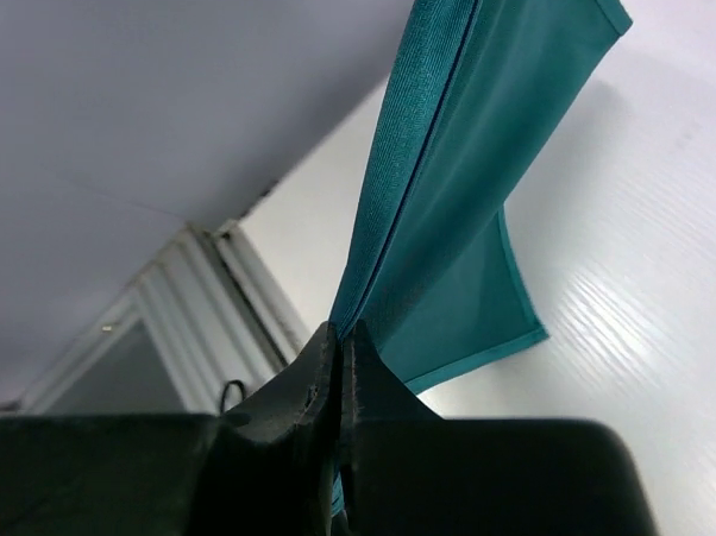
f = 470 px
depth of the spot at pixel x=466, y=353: 304 millimetres
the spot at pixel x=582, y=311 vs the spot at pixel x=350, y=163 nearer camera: The spot at pixel x=582, y=311
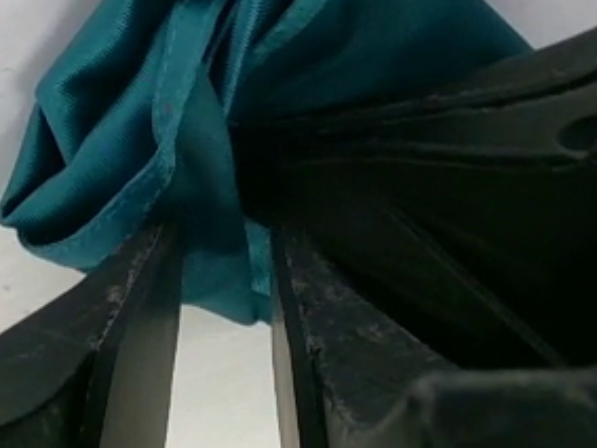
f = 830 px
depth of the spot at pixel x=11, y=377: 80 millimetres
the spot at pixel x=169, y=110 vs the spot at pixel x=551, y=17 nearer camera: The spot at pixel x=169, y=110
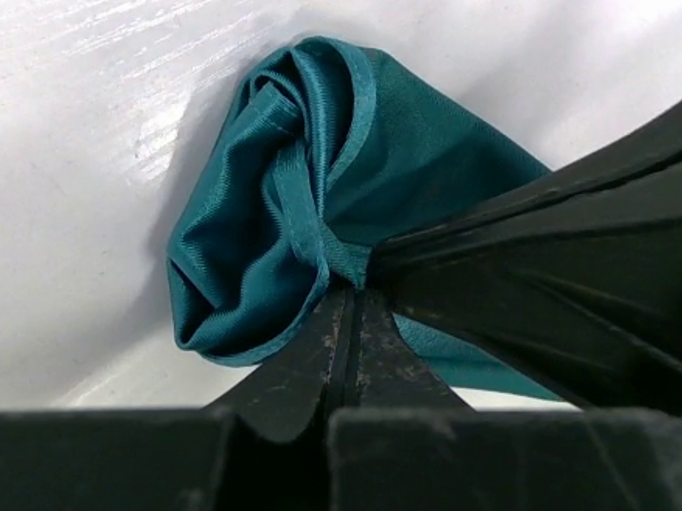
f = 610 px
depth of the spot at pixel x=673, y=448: 31 millimetres
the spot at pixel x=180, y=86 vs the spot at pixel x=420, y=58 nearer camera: The spot at pixel x=180, y=86
